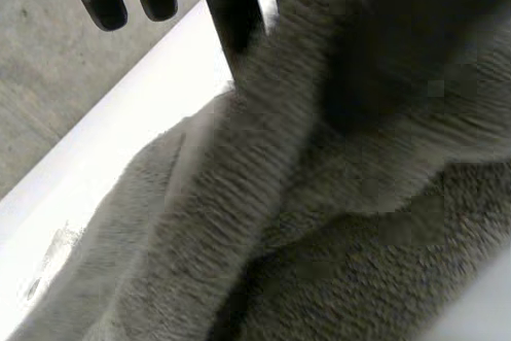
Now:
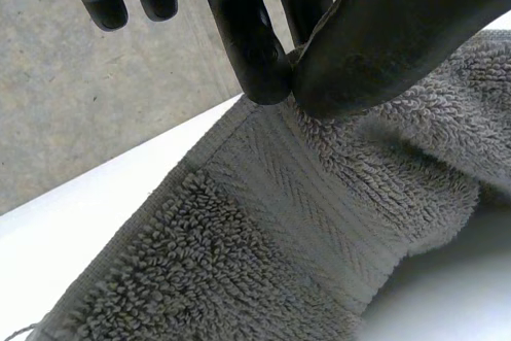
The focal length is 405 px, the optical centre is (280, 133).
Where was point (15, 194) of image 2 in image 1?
out of view
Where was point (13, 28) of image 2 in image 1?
out of view
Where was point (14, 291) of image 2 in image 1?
out of view
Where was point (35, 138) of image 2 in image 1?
out of view
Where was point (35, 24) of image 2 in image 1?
out of view
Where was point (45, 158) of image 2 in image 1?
out of view
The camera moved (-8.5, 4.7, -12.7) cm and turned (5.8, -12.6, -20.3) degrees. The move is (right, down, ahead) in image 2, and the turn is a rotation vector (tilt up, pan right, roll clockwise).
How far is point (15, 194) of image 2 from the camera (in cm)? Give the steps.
In image 1: out of view, so can't triangulate
Depth ≈ 60.1 cm
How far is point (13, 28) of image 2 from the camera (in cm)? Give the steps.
In image 1: out of view, so can't triangulate
Depth ≈ 57.4 cm
